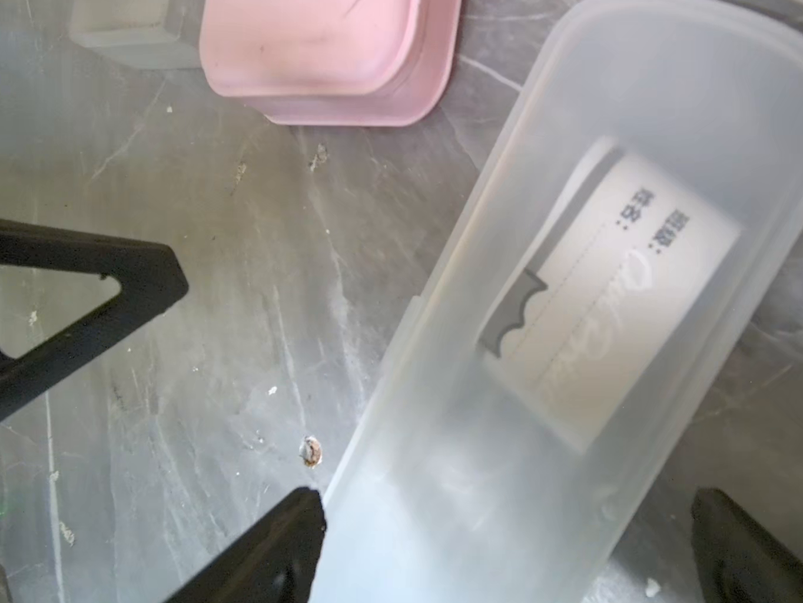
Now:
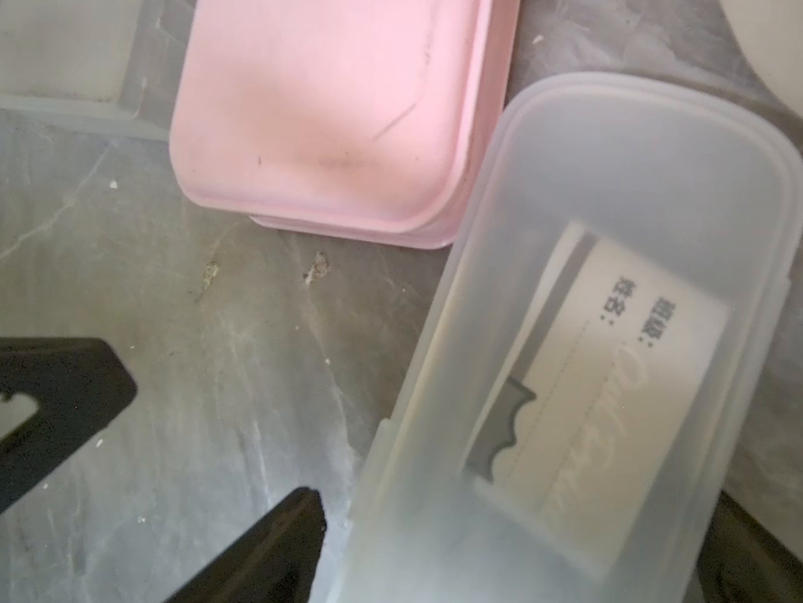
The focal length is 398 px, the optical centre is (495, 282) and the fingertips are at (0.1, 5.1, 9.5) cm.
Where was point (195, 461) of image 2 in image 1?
[232, 321]
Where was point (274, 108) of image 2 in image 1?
[271, 4]
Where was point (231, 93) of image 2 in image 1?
out of view
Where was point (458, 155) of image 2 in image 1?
[409, 22]
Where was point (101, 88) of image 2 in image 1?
[152, 15]
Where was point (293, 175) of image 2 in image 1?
[284, 56]
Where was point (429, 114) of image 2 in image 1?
out of view
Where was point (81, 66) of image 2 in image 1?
[136, 0]
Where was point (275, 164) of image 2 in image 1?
[272, 49]
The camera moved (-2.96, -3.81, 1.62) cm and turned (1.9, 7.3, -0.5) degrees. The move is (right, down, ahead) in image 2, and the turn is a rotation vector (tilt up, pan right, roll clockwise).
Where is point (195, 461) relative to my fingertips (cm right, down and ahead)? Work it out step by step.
Same point in image 1: (232, 321)
Lens distortion: small
Corrected for the turn = (232, 321) rotated by (-1.9, -7.3, 0.5) degrees = (150, 336)
Shift in y = 336 - 461 = -125 px
Pixels from centre = 336 - 282 = 54 px
Depth = (focal length × move down - pixels from centre × move ahead) / shift = (398 × (-3.81) - 54 × 1.62) / (-125) = (-1516.38 - 87.48) / (-125) = -1603.86 / (-125) = 12.8 cm
Right of the camera ≈ -9.7 cm
Down from the camera ≈ 5.4 cm
Offset = (right, down, depth) - fingertips = (-9.7, 5.4, 12.8) - (0.1, 5.1, 9.5) = (-9.8, 0.3, 3.3) cm
Between the fingers? no
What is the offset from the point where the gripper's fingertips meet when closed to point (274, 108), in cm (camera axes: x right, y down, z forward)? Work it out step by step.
Same point in image 1: (271, 4)
Lens distortion: small, but non-square pixels can throw off triangulation
Depth by eye ≈ 10.6 cm
Right of the camera ≈ -5.9 cm
Down from the camera ≈ -4.3 cm
Offset = (right, down, depth) - fingertips = (-5.9, -4.3, 10.6) - (0.1, 5.1, 9.5) = (-6.0, -9.4, 1.1) cm
Between the fingers? no
